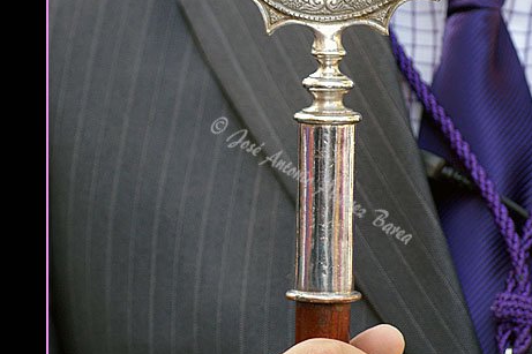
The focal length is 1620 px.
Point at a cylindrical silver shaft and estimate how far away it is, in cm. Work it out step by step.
Location: (324, 182)
Opposite edges: (322, 302), (327, 30)
Size in the image = √((327 - 322)² + (302 - 30)²) = 272 px
Physical size ≈ 11.6 cm
Distance from the camera = focal length · physical size / size in the image = 1620 · 11.6 / 272 = 69.1 cm
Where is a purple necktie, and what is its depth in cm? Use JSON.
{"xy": [488, 95], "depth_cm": 86.0}
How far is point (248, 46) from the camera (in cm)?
86.8
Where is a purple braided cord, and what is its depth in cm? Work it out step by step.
Location: (518, 246)
Opposite edges: (391, 29), (530, 345)
Size in the image = √((530 - 391)² + (345 - 29)²) = 345 px
Physical size ≈ 17.7 cm
Distance from the camera = focal length · physical size / size in the image = 1620 · 17.7 / 345 = 83.1 cm
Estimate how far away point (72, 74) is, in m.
0.911
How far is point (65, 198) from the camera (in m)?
0.904
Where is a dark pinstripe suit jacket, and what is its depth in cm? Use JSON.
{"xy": [220, 200], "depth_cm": 86.9}
